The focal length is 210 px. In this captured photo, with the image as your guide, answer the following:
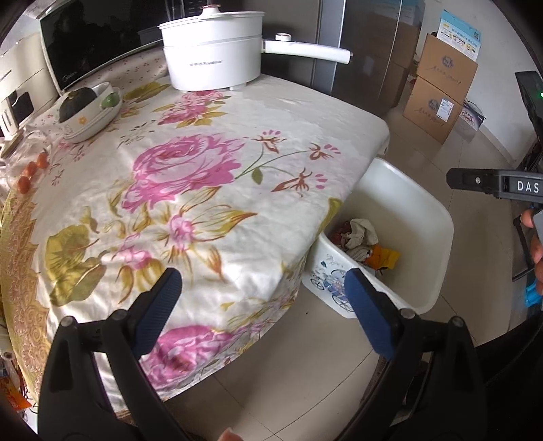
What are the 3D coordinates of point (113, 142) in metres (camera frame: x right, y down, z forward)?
(-0.274, -0.131, 0.295)

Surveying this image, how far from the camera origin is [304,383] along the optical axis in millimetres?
343

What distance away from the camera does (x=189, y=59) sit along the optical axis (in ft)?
0.990

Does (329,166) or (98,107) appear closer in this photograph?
(329,166)

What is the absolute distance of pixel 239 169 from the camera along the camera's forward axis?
0.244m

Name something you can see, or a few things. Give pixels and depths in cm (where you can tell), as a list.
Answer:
- floral cloth [204, 176]: 23.8 cm
- microwave [95, 37]
- white electric pot [214, 54]: 29.9 cm
- dark fruit [77, 104]

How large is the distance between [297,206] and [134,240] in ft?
0.586

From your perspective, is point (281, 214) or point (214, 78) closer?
point (281, 214)

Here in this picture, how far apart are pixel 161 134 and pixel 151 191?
125 mm

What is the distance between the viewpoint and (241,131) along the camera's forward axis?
0.291 m

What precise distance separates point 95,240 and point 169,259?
0.113 meters

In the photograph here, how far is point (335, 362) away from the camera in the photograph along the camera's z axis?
1.205 feet

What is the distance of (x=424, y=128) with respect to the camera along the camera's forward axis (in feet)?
2.918

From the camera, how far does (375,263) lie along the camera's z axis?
391 mm

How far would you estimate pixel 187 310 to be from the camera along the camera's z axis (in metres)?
0.160

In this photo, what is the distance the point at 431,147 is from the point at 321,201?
1.122 metres

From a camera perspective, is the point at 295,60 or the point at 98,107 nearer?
the point at 98,107

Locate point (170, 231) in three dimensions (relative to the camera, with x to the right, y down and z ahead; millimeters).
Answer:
(-95, 18, 201)
